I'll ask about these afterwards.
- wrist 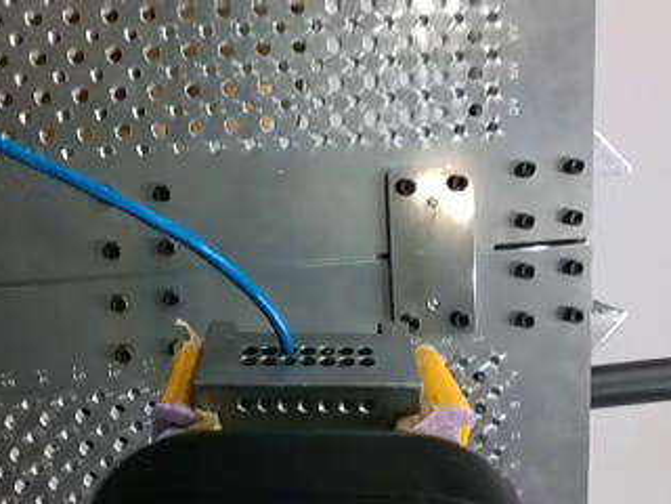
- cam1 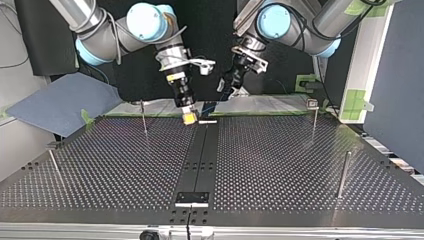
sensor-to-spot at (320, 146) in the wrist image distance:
36.1 cm
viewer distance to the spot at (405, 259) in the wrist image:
37.3 cm
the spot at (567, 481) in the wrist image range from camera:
41.3 cm
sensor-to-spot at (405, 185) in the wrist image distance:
36.6 cm
